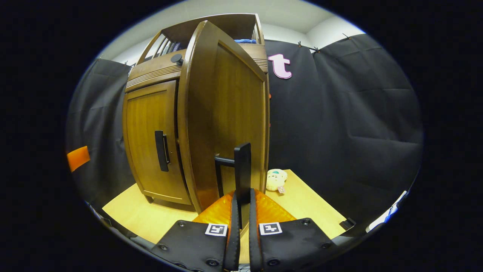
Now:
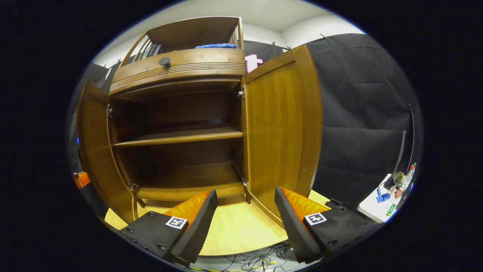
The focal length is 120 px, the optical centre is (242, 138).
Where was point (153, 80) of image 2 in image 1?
[166, 77]
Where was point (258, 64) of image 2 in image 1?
[285, 64]
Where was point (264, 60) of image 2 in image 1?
[291, 60]
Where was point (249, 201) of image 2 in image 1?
hidden
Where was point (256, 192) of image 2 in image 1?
hidden
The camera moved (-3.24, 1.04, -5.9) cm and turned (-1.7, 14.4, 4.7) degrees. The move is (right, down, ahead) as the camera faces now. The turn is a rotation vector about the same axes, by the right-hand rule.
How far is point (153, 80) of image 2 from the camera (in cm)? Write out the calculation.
Match in image 1: (166, 77)
Lens distortion: too large to triangulate
Depth by eye ≈ 26.7 cm
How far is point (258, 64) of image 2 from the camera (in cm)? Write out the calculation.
Match in image 1: (285, 64)
Lens distortion: too large to triangulate
Depth by eye ≈ 87.1 cm
